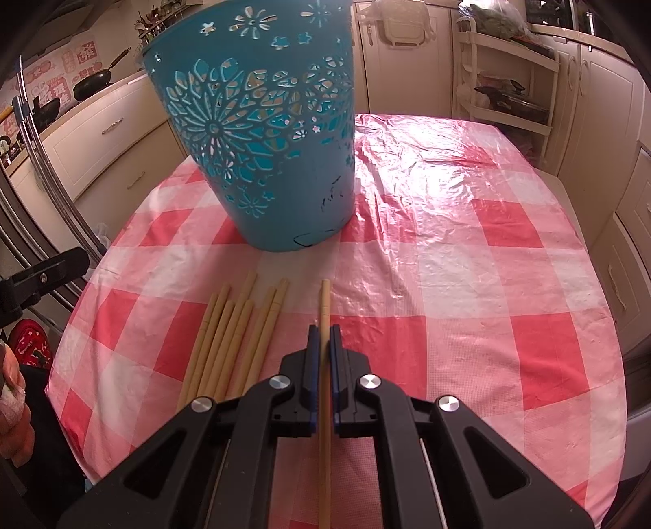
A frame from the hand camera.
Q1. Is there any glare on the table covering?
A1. Yes, light reflects off its shiny surface, leaving bright glare in places.

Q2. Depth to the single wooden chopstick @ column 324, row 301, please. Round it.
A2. 14 centimeters.

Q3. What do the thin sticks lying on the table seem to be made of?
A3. They seem to be made of light-coloured wood or bamboo.

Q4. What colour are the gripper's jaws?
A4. The gripper's jaws are black.

